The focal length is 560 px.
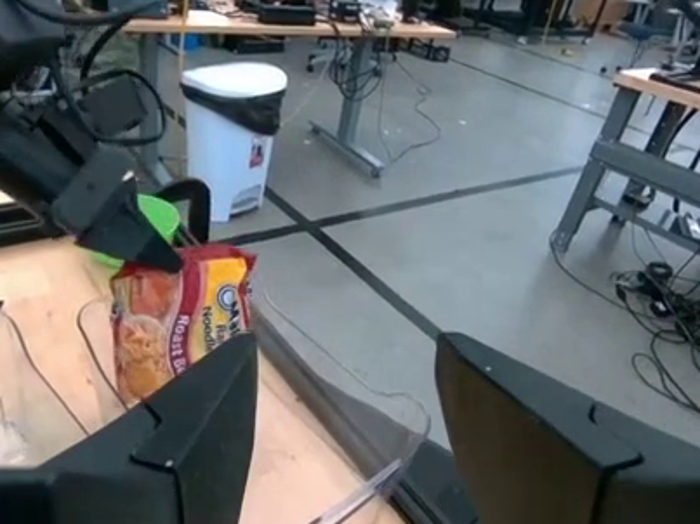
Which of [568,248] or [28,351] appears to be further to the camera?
[568,248]

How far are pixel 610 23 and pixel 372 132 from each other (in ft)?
12.473

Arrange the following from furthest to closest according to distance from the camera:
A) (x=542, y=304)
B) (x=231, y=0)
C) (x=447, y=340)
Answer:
(x=231, y=0)
(x=542, y=304)
(x=447, y=340)

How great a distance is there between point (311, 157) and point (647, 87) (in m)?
1.676

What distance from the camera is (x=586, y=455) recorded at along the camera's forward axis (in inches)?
2.53

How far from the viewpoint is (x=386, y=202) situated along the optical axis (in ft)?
9.492

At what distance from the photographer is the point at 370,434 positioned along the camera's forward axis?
0.490 metres

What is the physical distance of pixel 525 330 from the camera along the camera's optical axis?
2.165m

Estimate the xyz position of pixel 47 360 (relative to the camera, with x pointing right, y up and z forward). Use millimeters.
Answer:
(-292, -95, 512)

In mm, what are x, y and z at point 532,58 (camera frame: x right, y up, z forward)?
(1828, 2076, 5901)

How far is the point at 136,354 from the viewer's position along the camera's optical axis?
1.312 ft

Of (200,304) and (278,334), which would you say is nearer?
(200,304)

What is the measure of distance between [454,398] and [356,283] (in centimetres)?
212.8

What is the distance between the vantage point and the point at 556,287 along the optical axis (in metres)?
2.456

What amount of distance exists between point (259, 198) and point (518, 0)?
496.4 centimetres

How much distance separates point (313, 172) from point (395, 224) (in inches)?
24.48

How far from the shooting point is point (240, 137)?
2239 millimetres

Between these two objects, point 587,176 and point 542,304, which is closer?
point 542,304

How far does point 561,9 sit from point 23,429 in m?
6.792

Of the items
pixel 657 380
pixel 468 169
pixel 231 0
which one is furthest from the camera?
pixel 468 169

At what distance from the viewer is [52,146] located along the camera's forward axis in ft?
1.127

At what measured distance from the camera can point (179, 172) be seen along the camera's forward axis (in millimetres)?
2620

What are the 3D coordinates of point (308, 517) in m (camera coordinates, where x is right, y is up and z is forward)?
(-0.034, -0.200, 0.436)
